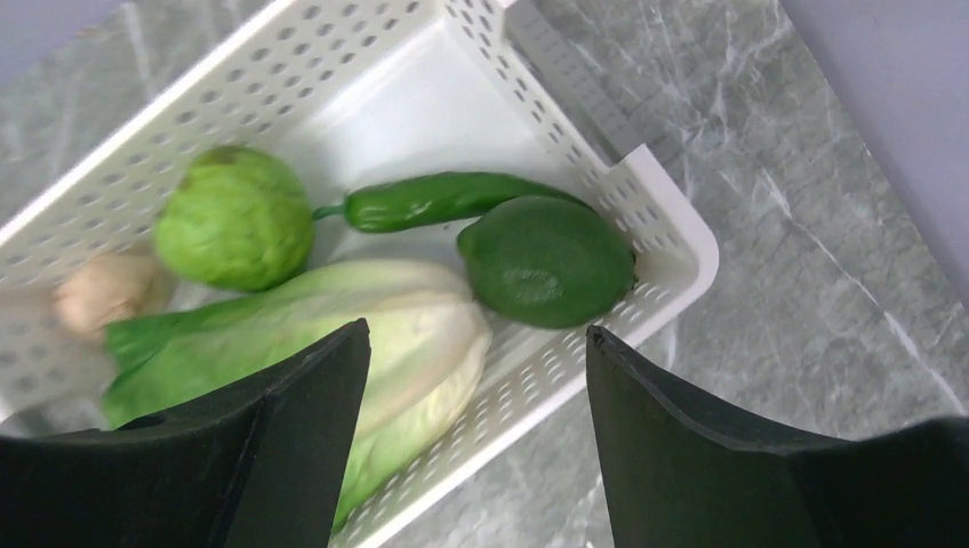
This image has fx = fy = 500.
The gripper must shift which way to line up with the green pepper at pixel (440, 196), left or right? left
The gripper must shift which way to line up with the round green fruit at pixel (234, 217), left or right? left
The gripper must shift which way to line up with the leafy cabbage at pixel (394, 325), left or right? left
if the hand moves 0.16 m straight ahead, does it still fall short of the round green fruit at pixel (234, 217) no
